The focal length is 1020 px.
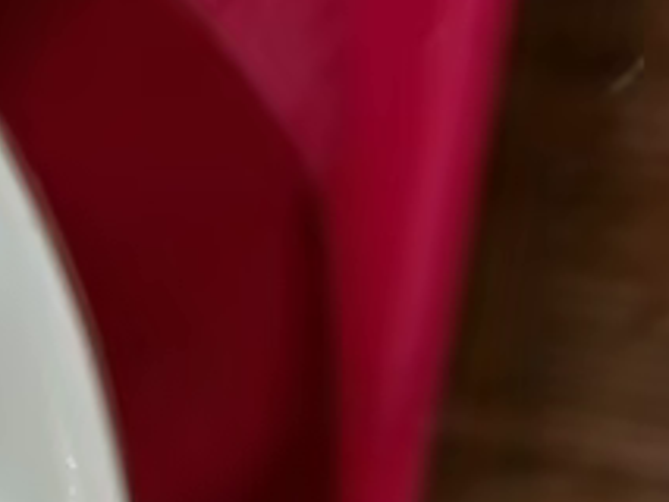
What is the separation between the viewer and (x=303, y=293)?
0.109 meters

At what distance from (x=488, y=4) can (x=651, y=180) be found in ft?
0.073

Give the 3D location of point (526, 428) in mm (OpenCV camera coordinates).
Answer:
(19, 18, 108)

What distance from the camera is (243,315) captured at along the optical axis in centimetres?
11.0

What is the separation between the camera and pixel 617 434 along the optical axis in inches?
4.22

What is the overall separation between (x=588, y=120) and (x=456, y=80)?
0.50 inches

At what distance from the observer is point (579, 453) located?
4.26 inches

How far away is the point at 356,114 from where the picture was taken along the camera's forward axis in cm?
10.2

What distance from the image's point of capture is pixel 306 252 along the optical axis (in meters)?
0.108

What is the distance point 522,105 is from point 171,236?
37mm

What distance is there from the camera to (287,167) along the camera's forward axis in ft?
0.346

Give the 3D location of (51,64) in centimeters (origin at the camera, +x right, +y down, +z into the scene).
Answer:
(-2.9, -2.0, 10.4)

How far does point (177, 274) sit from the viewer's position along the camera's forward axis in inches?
4.32

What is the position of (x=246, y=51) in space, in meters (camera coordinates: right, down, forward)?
(-0.009, -0.020, 0.103)

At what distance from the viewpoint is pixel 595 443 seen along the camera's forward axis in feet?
0.354

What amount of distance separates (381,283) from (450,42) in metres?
0.025

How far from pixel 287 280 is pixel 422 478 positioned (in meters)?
0.026
